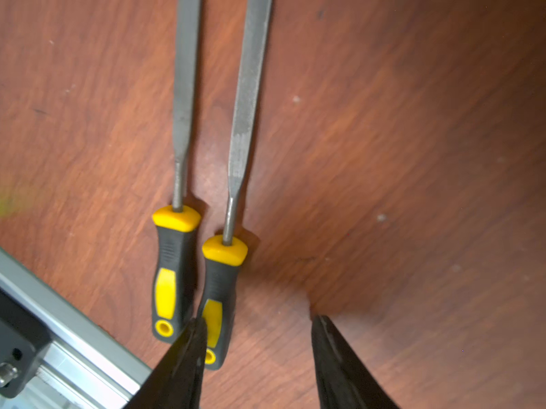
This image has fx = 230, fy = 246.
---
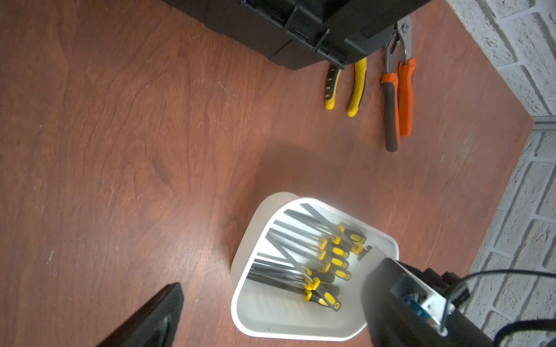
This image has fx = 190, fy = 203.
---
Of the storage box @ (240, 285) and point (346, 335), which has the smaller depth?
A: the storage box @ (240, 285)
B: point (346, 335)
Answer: A
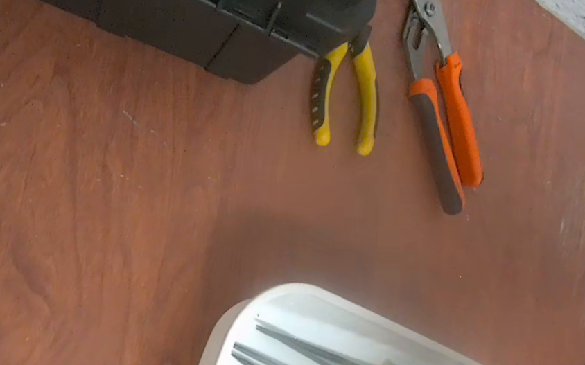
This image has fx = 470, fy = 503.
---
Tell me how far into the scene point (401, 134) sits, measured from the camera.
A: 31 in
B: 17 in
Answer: B
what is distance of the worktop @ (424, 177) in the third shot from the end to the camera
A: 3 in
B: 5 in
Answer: A
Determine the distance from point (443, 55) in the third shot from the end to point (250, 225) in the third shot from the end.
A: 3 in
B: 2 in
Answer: A
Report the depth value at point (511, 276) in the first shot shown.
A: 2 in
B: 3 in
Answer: B
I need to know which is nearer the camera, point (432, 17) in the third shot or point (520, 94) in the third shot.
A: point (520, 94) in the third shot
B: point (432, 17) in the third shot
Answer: B
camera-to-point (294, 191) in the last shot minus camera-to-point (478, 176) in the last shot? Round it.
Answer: -3 in
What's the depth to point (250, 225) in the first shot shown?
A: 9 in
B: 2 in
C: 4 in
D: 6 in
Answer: C
